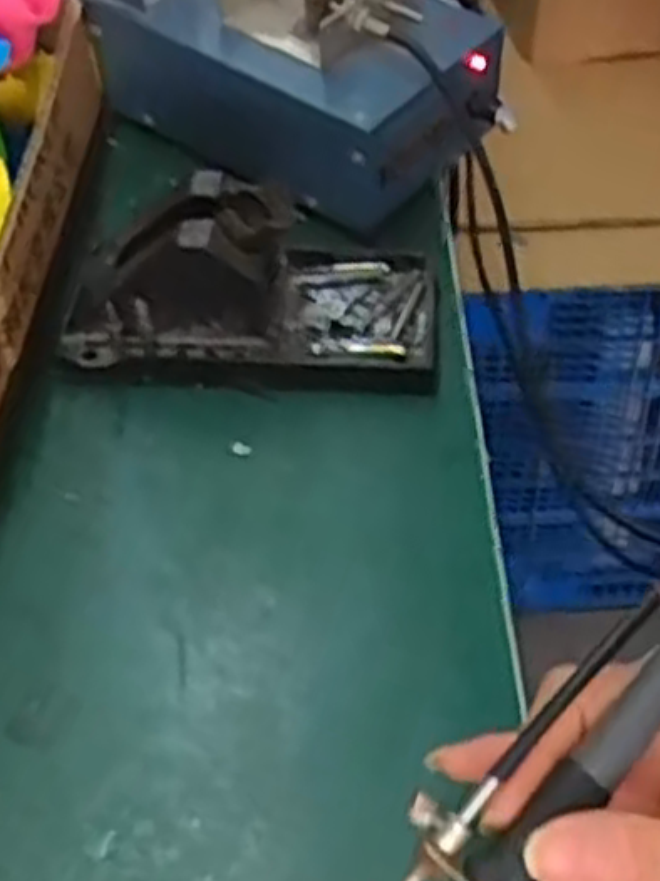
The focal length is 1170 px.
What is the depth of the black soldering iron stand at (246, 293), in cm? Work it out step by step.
Edge pixels: (81, 272), (436, 293)
Physical size ≈ 15.3 cm
Size in pixels = √((436 - 81)² + (293 - 272)²) = 356 px
Distance from the camera = focal length · physical size / size in pixels = 1170 · 15.3 / 356 = 50.3 cm
